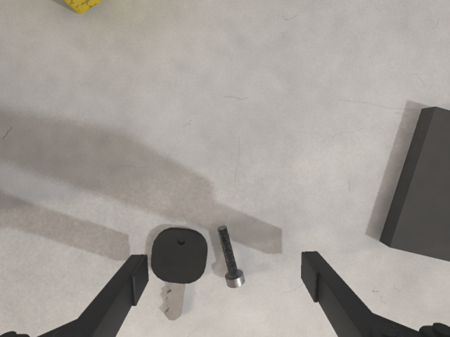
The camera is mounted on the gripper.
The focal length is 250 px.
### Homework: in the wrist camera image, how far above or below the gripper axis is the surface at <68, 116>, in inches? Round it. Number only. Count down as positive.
-3

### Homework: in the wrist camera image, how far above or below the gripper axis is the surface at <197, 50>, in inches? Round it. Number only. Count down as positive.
-4

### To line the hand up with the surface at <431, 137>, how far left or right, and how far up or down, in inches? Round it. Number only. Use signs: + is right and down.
(4, -2)

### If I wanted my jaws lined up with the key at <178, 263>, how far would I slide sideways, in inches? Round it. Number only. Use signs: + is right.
-1

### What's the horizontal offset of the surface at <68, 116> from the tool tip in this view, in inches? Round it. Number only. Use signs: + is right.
-3

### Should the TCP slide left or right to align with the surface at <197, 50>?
left

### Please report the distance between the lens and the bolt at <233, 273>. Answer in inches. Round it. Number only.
5

